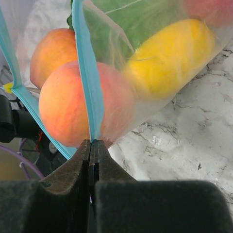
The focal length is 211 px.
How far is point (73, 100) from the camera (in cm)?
14.6
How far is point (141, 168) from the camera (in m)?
0.320
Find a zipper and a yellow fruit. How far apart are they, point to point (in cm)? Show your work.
Zipper: pixel (85, 73), depth ≈ 12.5 cm
Yellow fruit: pixel (167, 56), depth ≈ 18.3 cm
Gap in the image plane ≈ 7.3 cm
Depth gap = 18.3 − 12.5 = 5.8 cm
Distance = √(gap in the image plane² + depth gap²) = √(7.3² + 5.8²) = 9.3 cm
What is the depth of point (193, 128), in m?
0.276
